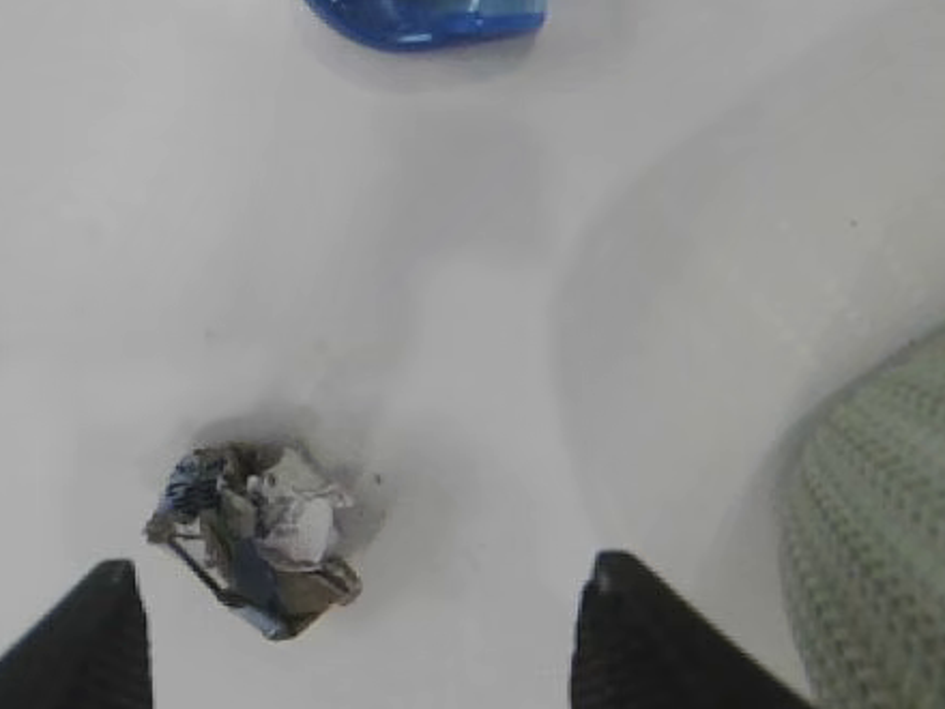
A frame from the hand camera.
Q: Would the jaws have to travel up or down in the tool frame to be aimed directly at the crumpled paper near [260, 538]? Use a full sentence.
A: For pointing at the crumpled paper near [260, 538], the required vertical shift in the gripper's frame is down.
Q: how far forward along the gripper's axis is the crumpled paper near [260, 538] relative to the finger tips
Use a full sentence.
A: In the gripper's forward direction, the gap from the tips to the crumpled paper near [260, 538] measures 2.1 in.
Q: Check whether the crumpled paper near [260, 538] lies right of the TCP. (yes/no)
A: no
